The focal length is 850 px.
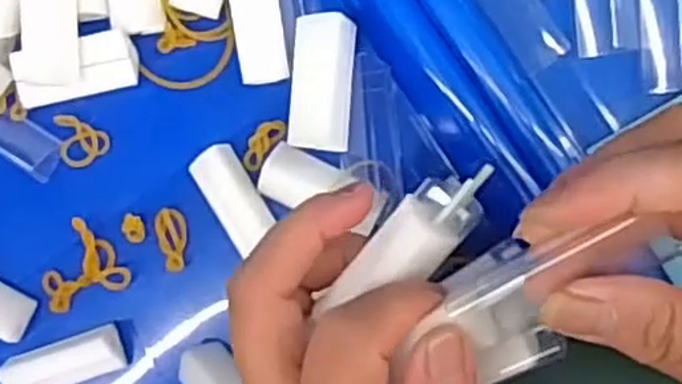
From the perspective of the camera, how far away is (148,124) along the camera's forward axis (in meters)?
0.326

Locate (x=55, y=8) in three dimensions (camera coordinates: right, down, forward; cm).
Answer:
(-10.3, -6.6, 30.1)

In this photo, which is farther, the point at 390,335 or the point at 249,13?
the point at 249,13

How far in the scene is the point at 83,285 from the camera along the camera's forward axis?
0.322 meters

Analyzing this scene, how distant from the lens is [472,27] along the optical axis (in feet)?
1.038

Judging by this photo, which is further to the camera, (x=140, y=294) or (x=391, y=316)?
(x=140, y=294)

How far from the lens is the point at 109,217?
1.066 ft

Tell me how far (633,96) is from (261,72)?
0.431 ft

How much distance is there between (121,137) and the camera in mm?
326

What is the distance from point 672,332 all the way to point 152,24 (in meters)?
0.213

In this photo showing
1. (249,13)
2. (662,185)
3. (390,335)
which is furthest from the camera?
(249,13)

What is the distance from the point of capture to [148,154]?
32.6cm

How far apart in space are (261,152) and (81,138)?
71 mm

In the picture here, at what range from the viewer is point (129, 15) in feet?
1.039

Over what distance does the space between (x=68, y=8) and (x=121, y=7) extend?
0.021 meters

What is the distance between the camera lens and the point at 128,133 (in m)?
0.326

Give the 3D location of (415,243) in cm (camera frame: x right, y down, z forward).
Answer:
(2.0, 1.4, 22.7)

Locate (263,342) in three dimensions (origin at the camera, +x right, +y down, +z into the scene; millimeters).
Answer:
(-21, 40, 226)

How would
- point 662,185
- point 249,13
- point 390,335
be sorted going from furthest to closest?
point 249,13 > point 390,335 > point 662,185

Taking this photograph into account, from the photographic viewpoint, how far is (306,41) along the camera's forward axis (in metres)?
0.296

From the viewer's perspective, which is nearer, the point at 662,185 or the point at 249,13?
the point at 662,185

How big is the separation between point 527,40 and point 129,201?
0.527 ft

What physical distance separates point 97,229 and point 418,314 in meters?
0.158
